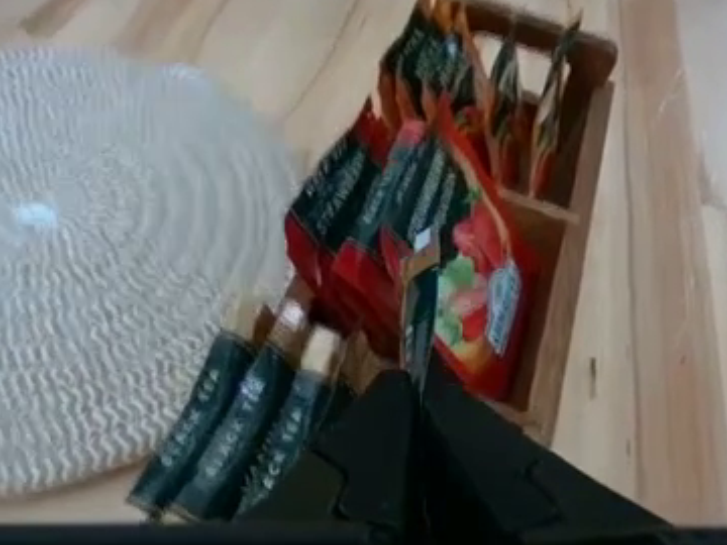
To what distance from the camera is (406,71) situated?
0.708 feet

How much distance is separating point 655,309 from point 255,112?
0.185 metres

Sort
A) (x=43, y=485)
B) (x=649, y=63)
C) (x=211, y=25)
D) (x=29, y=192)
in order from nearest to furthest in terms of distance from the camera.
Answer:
(x=43, y=485)
(x=29, y=192)
(x=211, y=25)
(x=649, y=63)

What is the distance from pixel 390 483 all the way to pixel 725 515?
19.2 cm

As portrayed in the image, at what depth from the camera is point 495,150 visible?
214mm

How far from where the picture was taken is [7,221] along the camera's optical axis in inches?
8.99

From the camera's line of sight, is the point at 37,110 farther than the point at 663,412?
Yes

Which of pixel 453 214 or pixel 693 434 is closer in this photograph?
pixel 453 214

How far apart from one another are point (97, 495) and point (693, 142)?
0.307 meters

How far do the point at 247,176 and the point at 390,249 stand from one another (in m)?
0.116

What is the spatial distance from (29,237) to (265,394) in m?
0.132

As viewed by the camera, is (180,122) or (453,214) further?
(180,122)

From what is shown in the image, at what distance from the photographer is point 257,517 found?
6.0 centimetres

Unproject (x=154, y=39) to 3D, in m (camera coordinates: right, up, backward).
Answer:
(-0.100, 0.112, -0.313)

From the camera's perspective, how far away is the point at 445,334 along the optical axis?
172 mm

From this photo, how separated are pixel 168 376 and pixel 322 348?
73 mm

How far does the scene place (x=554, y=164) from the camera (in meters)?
0.241

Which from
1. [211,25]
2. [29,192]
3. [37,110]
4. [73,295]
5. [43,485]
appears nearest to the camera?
[43,485]

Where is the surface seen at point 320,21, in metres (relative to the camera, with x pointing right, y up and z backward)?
(-0.023, 0.131, -0.343)

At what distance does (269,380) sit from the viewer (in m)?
0.145

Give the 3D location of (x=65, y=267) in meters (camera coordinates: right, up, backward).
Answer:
(-0.101, 0.002, -0.221)

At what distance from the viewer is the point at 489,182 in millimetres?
207

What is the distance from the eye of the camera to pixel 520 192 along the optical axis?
214 mm
